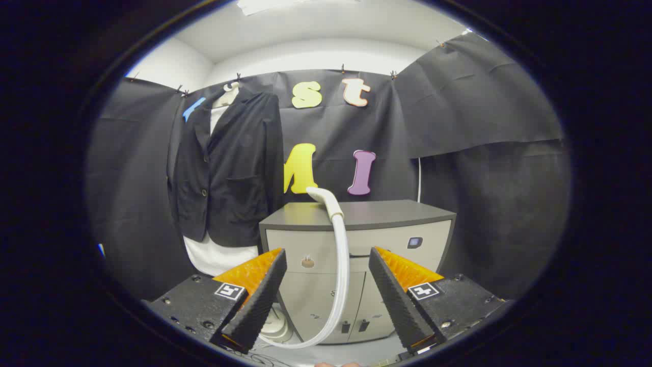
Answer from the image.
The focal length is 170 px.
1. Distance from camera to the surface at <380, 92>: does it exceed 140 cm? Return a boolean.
false
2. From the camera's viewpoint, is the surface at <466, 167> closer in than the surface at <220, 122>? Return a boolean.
false
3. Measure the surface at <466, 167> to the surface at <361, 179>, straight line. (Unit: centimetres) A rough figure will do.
60 cm
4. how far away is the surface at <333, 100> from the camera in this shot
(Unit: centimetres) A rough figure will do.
90 cm
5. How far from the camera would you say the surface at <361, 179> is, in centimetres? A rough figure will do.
99 cm
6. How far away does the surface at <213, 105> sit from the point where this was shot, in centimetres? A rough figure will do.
45 cm
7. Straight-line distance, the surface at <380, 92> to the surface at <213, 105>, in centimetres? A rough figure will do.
101 cm
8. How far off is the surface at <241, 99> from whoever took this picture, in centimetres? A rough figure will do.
44 cm
